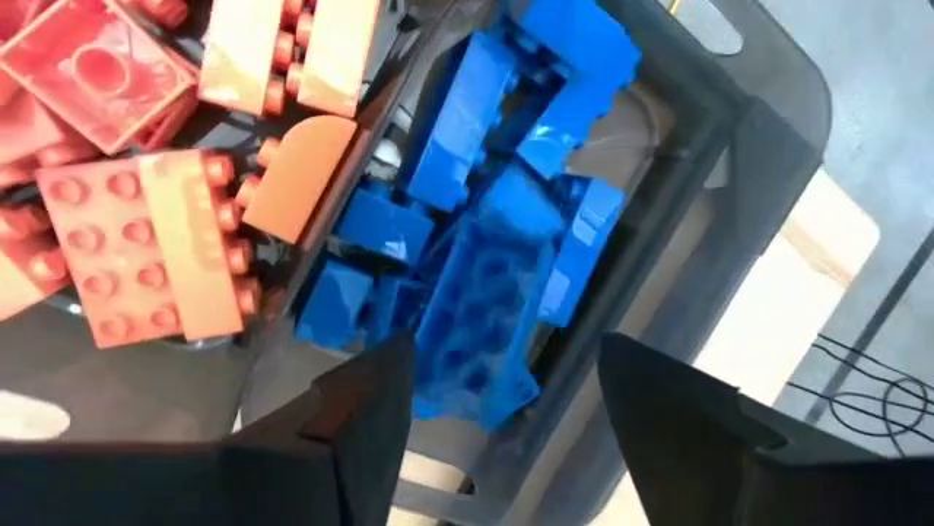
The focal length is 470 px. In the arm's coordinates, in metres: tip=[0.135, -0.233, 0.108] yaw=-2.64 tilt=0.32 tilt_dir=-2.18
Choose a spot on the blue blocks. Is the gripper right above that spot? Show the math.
Blue blocks: pixel (482, 278)
Spot straight below the gripper: (446, 274)
Gap right in the picture ≈ 0.016 m
Gap up in the picture ≈ -0.003 m
Picture right, in the arm's axes = (cos(yaw), sin(yaw)) = (cos(-2.64), sin(-2.64)) = (-0.877, -0.481)
Picture up, in the arm's axes = (-sin(yaw), cos(yaw)) = (0.481, -0.877)
Move = gap right · picture right + gap up · picture up = 0.016 · (-0.877, -0.481) + (-0.003) · (0.481, -0.877) = (-0.015, -0.005) m
New position = tip + move = (0.135, -0.233) + (-0.015, -0.005) = (0.120, -0.238) m
Distance to move = √((-0.015)² + (-0.005)²) = 0.016 m
Lined up (within 0.02 m)? 0.016 < 0.02, so yes
